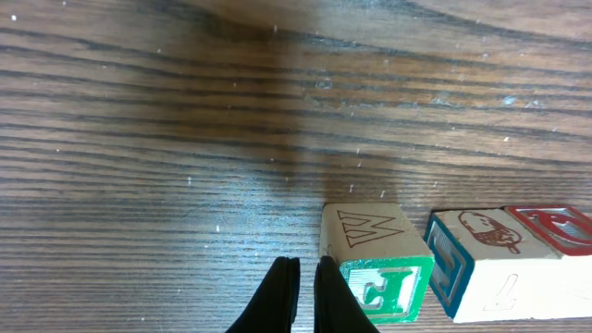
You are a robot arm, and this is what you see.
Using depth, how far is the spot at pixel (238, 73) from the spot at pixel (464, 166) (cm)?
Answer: Best guess: 8.9 centimetres.
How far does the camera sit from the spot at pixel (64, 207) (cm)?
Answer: About 10.7 centimetres from the camera.
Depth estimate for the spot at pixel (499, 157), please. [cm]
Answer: 11.2 centimetres from the camera.
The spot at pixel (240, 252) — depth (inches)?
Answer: Looks like 4.8 inches.
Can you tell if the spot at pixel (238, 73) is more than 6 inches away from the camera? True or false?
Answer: false
